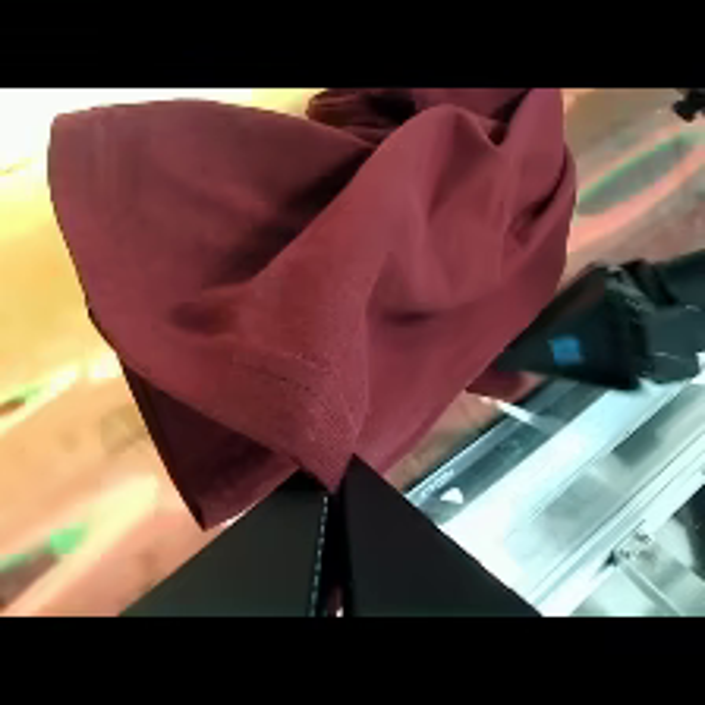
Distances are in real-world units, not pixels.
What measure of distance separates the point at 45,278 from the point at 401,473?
235 millimetres

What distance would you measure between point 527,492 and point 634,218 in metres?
0.200

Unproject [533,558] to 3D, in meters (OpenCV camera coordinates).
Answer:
(0.140, 0.132, 0.515)

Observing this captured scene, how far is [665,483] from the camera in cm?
56.4

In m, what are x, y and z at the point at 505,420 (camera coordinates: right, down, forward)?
(0.114, 0.036, 0.490)

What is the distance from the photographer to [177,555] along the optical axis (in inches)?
15.54

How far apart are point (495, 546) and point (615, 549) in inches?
4.10

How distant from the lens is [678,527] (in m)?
0.566

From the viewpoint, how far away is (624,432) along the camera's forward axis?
540mm

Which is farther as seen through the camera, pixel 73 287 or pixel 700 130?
pixel 700 130

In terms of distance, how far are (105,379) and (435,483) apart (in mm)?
216

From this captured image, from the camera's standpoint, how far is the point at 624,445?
54.2 centimetres

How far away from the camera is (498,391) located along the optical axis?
483 millimetres

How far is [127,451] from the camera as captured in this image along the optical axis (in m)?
0.373

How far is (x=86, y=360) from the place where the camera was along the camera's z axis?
1.169ft

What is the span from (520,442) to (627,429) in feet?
0.322

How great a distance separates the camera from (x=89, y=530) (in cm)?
36.9

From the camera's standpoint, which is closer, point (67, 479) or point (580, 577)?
point (67, 479)

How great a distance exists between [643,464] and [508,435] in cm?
13.1

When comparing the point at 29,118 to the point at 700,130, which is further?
the point at 700,130

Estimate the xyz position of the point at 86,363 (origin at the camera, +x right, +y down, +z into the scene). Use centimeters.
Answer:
(-11.4, -0.1, 35.7)
